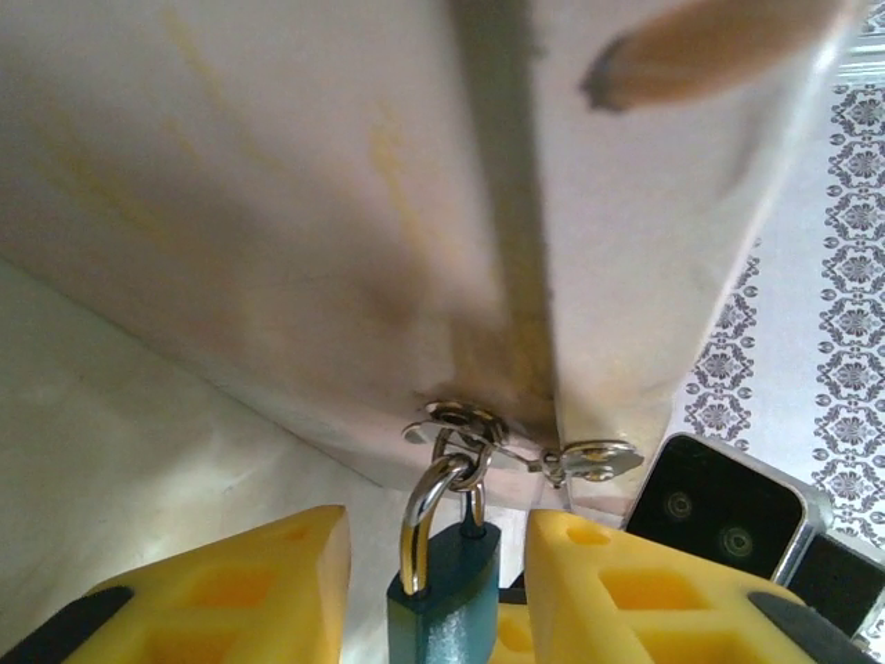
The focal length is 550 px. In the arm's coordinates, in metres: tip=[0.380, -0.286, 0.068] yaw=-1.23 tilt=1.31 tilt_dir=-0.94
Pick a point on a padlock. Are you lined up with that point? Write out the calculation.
Padlock: at (444, 588)
Going straight down, the gripper lands at: (419, 532)
Offset right in the picture ≈ -0.003 m
Offset up in the picture ≈ -0.008 m
Picture right, in the arm's axes = (cos(yaw), sin(yaw)) = (cos(-1.23), sin(-1.23)) = (0.334, -0.942)
Picture up, in the arm's axes = (-sin(yaw), cos(yaw)) = (0.942, 0.334)
Move = offset right × picture right + offset up × picture up = -0.003 × (0.334, -0.942) + (-0.008) × (0.942, 0.334) = (-0.009, 0.000) m
Goal = tip + move = (0.380, -0.286) + (-0.009, 0.000) = (0.371, -0.286) m
Distance to move = √((-0.009)² + 0.000²) = 0.009 m
Lined up (within 0.02 m)? 0.009 < 0.02, so yes
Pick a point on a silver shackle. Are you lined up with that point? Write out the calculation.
Silver shackle: at (450, 466)
Going straight down, the gripper lands at: (419, 532)
Offset right in the picture ≈ 0.005 m
Offset up in the picture ≈ 0.011 m
Picture right, in the arm's axes = (cos(yaw), sin(yaw)) = (cos(-1.23), sin(-1.23)) = (0.334, -0.942)
Picture up, in the arm's axes = (-sin(yaw), cos(yaw)) = (0.942, 0.334)
Move = offset right × picture right + offset up × picture up = 0.005 × (0.334, -0.942) + 0.011 × (0.942, 0.334) = (0.012, -0.001) m
Goal = tip + move = (0.380, -0.286) + (0.012, -0.001) = (0.392, -0.287) m
Distance to move = √(0.012² + (-0.001)²) = 0.012 m
Lined up (within 0.02 m)? 0.012 < 0.02, so yes
